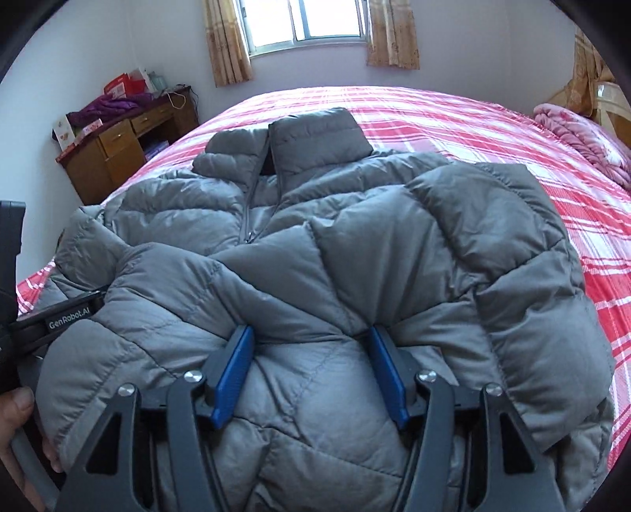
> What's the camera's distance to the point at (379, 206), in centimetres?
11.5 cm
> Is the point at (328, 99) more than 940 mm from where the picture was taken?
no
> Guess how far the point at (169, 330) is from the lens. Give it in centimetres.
8.7 cm
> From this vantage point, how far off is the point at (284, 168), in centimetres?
15.8 cm
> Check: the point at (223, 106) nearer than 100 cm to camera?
no
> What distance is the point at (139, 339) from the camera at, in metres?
0.080 m
